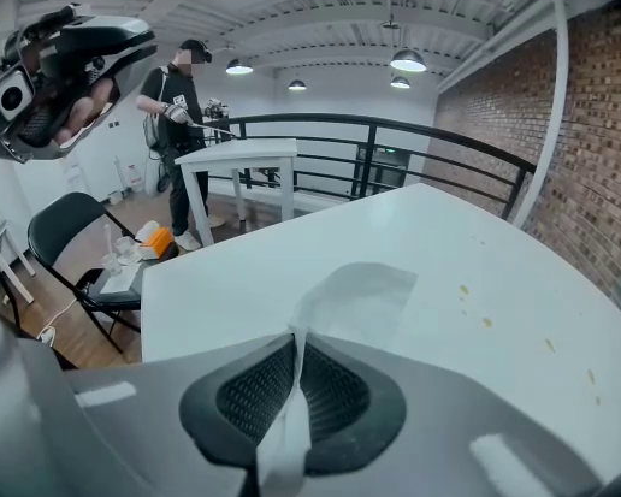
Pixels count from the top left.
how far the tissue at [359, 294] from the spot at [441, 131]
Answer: Looks like 165.9 centimetres.
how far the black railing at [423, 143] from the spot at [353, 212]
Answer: Looks like 629.2 centimetres.
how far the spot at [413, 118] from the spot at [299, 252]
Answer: Looks like 640.7 centimetres.
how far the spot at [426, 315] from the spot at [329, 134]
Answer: Looks like 565.8 centimetres.
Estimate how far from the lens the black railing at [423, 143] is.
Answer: The black railing at [423, 143] sits about 456.7 centimetres away.
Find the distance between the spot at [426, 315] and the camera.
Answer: Somewhere near 12.9 centimetres.
